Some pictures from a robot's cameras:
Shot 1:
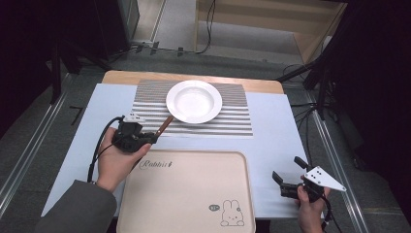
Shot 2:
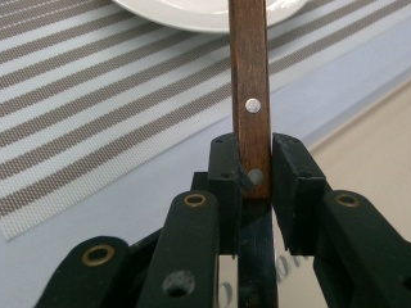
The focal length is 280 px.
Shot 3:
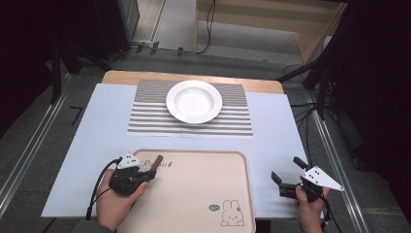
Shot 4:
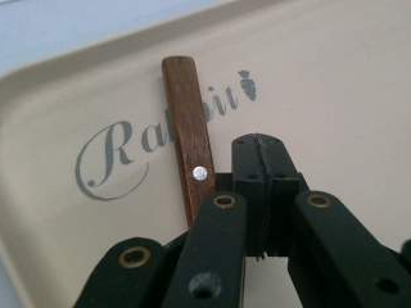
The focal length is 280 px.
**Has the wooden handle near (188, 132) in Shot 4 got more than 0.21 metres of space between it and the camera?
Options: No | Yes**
No

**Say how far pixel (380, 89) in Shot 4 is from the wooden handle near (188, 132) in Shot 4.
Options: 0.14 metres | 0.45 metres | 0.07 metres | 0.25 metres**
0.14 metres

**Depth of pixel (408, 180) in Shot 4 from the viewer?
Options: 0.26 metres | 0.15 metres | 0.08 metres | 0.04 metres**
0.15 metres

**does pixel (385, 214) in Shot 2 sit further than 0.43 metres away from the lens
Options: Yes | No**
No

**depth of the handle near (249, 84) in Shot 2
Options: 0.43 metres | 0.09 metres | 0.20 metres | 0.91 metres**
0.09 metres

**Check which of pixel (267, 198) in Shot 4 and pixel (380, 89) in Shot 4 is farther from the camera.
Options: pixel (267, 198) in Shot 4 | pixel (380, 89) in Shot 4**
pixel (380, 89) in Shot 4

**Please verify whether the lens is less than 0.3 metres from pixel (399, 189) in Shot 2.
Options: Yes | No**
Yes

